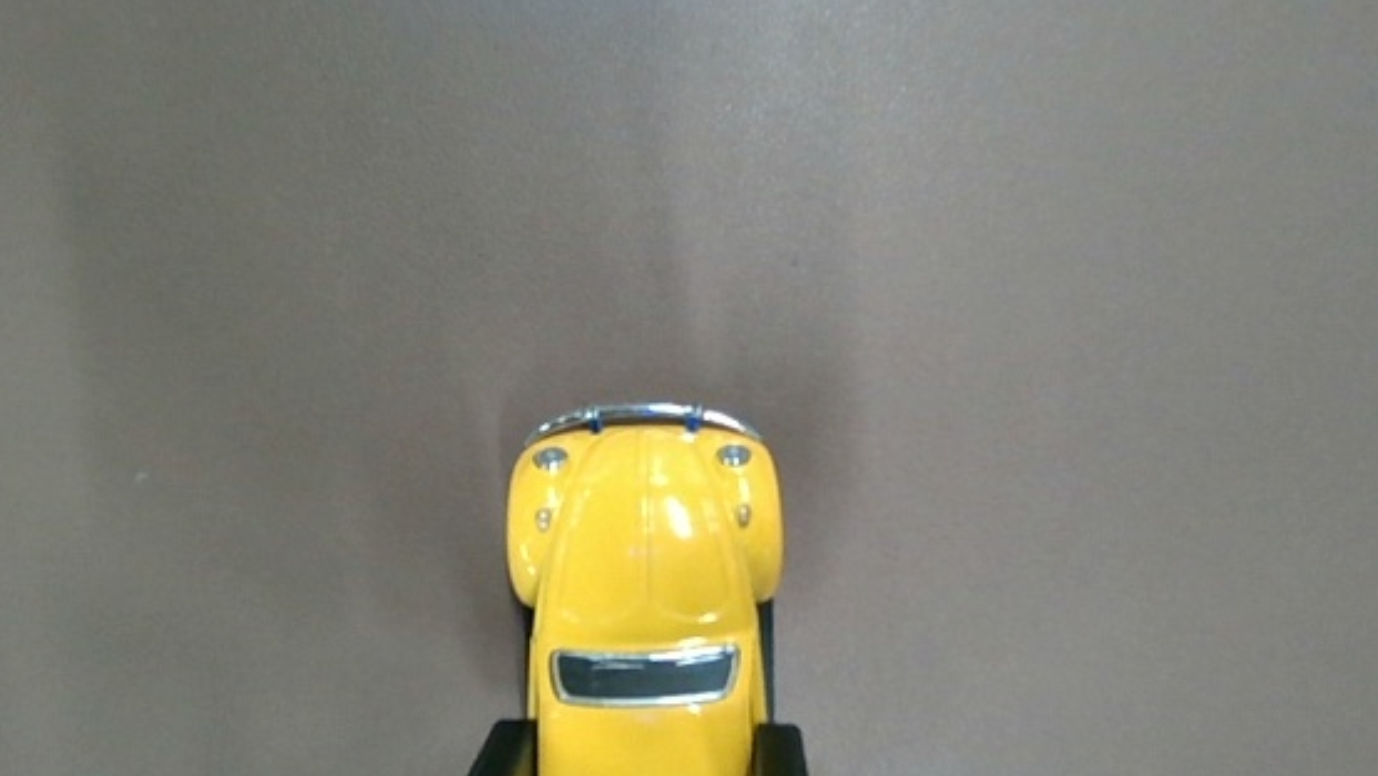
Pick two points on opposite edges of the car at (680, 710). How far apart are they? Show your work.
Physical size ≈ 3.9 cm
Edge pixels: (528, 710), (769, 710)
Size in the image = 769 - 528 = 241 px
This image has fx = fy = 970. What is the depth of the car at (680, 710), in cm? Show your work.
Depth = focal length · physical size / size in the image = 970 · 3.9 / 241 = 15.7 cm
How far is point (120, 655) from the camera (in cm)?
17.8
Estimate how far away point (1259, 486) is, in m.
0.188
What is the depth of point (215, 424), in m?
0.176
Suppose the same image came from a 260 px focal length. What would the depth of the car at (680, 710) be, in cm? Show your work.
Depth = focal length · physical size / size in the image = 260 · 3.9 / 241 = 4.2 cm
